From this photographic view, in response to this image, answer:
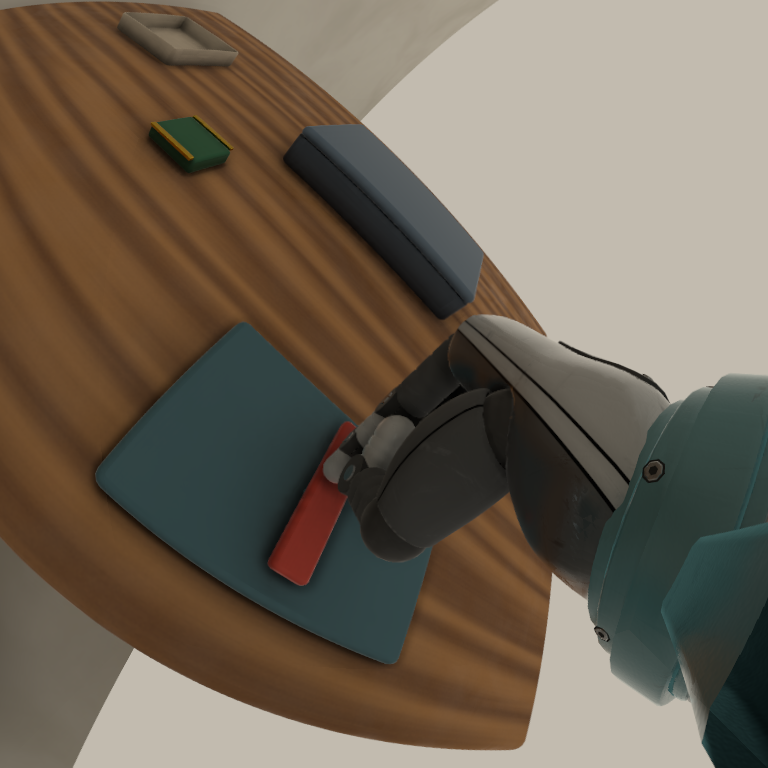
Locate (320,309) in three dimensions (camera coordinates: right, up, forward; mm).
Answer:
(-46, 53, 255)

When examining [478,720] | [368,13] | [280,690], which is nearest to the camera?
[280,690]

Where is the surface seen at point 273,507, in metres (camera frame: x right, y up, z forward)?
(-0.051, -0.057, 0.157)

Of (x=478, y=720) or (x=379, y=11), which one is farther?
(x=379, y=11)

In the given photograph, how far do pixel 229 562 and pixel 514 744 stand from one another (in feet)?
0.982

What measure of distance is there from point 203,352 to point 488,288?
1.521ft

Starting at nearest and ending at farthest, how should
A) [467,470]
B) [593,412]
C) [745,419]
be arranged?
[745,419] → [593,412] → [467,470]

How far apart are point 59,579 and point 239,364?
13.5 cm

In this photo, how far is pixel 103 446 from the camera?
0.122 meters

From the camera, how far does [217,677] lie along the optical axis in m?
0.110

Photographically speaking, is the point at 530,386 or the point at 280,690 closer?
the point at 530,386

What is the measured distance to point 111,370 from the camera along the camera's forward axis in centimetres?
13.7

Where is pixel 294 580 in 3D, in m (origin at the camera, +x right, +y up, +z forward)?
(-0.038, -0.084, 0.136)

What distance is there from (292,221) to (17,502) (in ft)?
0.892

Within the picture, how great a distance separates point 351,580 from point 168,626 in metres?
0.093

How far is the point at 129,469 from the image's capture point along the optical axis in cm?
11.8

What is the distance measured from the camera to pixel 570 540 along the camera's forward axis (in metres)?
0.056

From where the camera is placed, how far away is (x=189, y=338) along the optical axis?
17.4cm

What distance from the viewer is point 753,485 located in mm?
28

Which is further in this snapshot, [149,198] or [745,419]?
[149,198]

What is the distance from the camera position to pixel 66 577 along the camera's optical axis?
88 mm

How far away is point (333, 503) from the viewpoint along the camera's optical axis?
0.165 m
